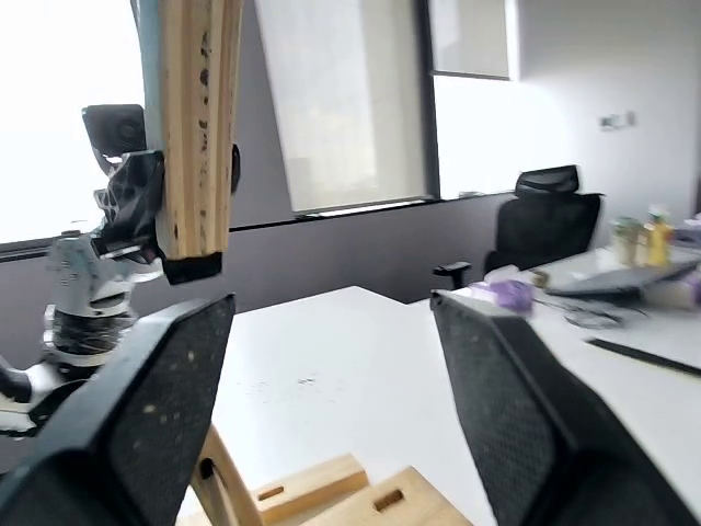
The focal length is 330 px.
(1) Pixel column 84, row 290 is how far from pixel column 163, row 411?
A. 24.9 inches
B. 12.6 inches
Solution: B.
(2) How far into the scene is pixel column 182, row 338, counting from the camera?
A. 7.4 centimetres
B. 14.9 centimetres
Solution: A.
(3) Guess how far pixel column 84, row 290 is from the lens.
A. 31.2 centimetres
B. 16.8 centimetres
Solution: A.
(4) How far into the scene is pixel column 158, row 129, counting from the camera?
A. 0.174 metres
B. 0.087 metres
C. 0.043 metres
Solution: A.
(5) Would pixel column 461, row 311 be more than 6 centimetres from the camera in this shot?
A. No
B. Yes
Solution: B.
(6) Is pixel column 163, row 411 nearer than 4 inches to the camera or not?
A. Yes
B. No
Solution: A.
